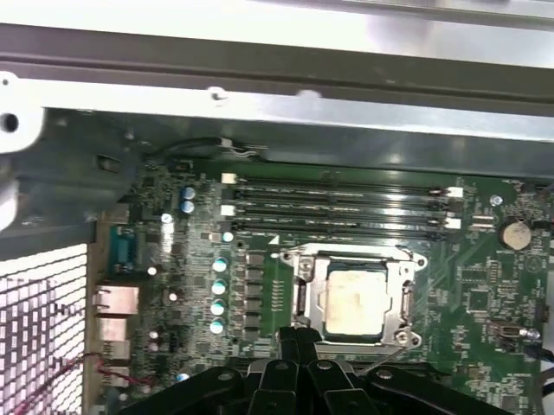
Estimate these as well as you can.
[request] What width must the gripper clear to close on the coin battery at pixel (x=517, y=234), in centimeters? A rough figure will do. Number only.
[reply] 2
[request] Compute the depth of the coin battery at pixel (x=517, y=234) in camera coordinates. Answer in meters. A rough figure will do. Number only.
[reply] 0.24
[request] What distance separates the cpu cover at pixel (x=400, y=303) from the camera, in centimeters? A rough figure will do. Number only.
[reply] 23
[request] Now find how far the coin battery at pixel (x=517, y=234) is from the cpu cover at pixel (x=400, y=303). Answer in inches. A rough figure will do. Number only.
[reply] 4
